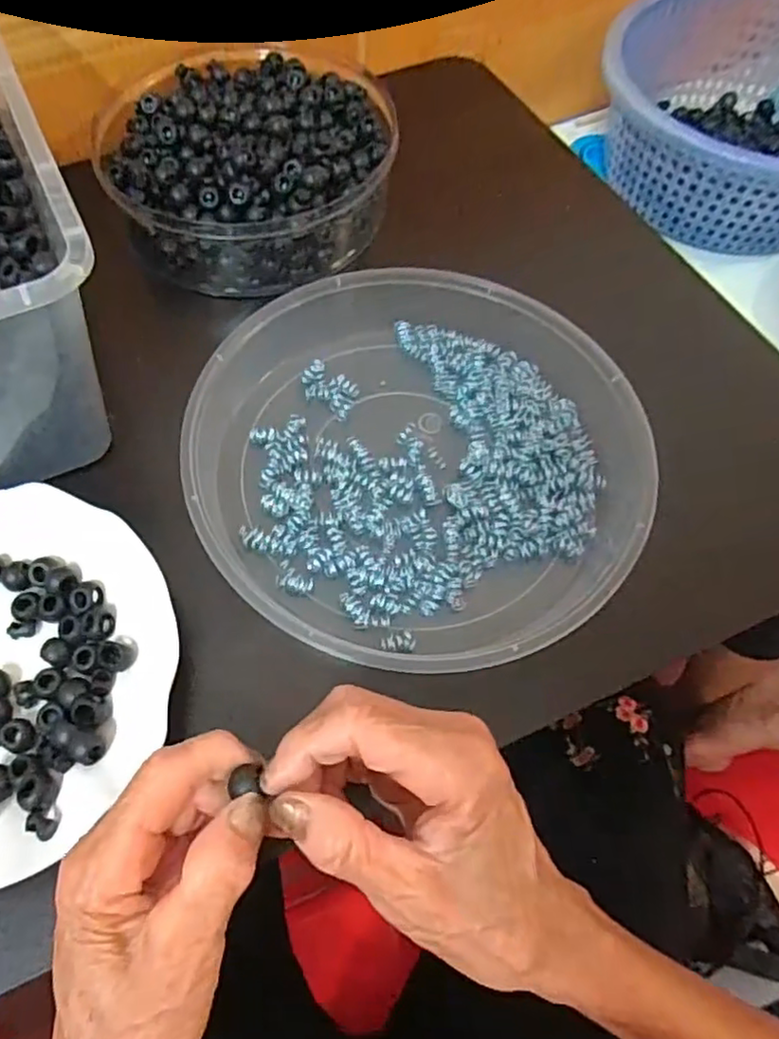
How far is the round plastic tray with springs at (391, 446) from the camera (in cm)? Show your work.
Edge pixels: (181, 469), (658, 469)
Actual size ≈ 25.6 cm
Size in the image = 658 - 181 = 477 px
Focal length ≈ 640 px
Distance = focal length * actual size / size in the image = 640 * 25.6 / 477 = 34.3 cm
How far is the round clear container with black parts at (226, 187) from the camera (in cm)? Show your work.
Edge pixels: (91, 160), (394, 160)
Actual size ≈ 20.7 cm
Size in the image = 394 - 91 = 303 px
Distance = focal length * actual size / size in the image = 640 * 20.7 / 303 = 43.7 cm
